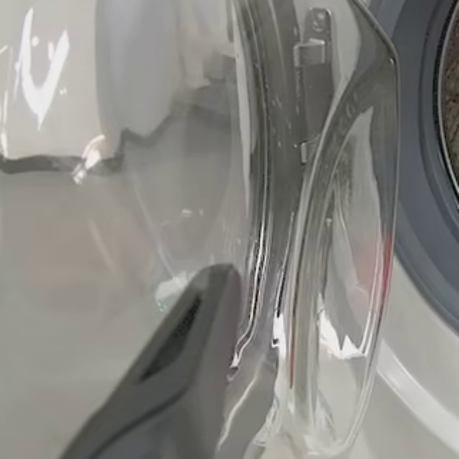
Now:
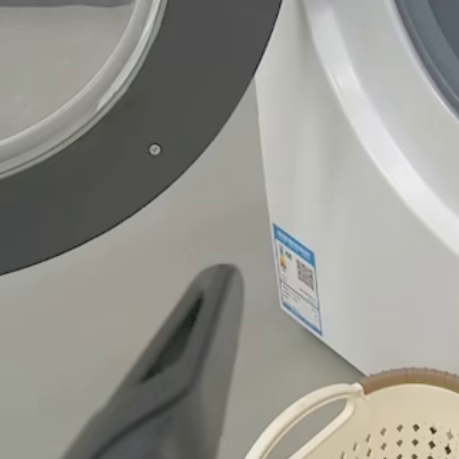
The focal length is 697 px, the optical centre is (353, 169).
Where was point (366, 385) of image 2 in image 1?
out of view
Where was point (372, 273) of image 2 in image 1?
[357, 455]
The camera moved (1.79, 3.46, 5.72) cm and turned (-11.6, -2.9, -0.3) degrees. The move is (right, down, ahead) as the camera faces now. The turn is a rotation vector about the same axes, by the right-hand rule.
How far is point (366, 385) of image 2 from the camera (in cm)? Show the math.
Same point in image 1: out of view, so can't triangulate
Depth ≈ 48.1 cm
